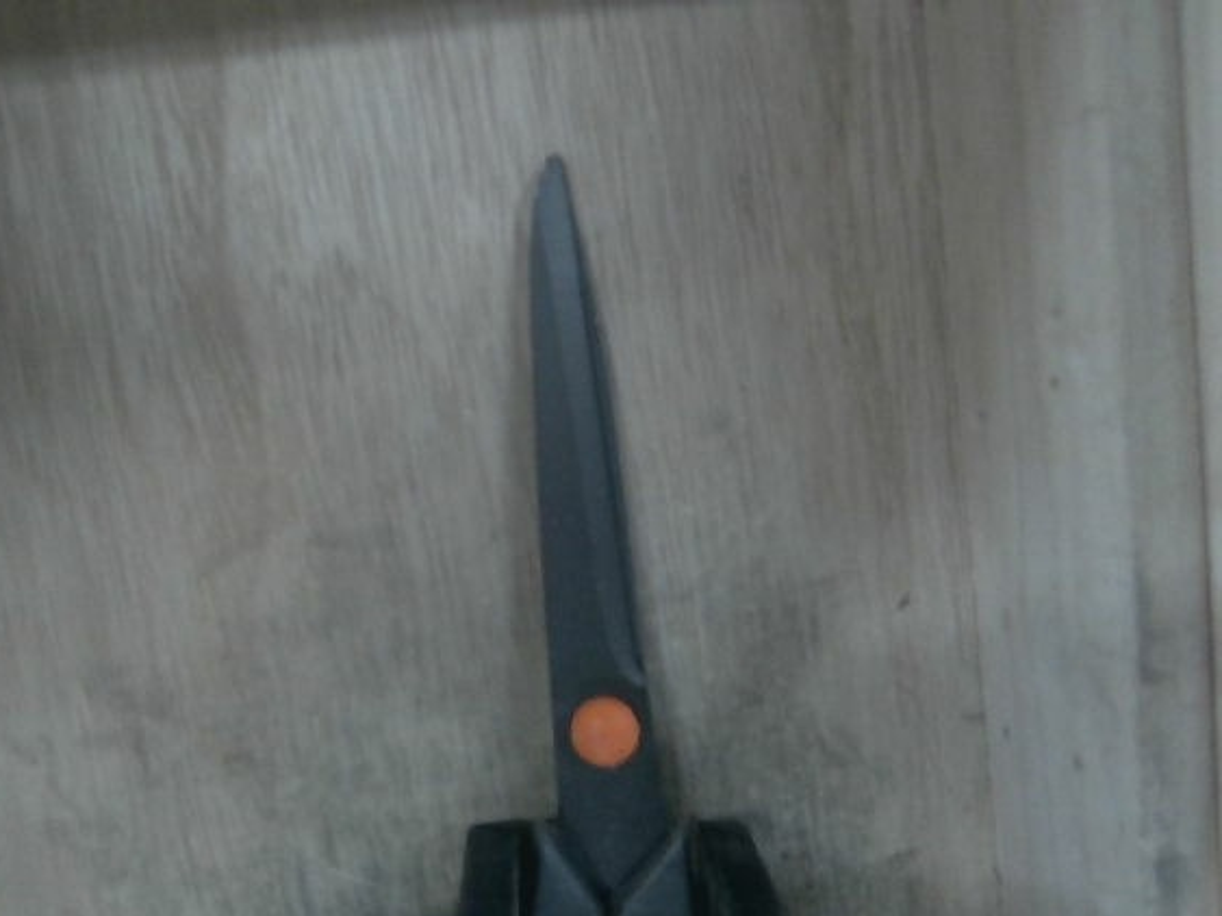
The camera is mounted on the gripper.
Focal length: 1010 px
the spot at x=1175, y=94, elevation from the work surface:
33 millimeters
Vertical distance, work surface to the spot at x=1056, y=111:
25 millimeters
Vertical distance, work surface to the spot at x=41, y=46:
0 millimeters
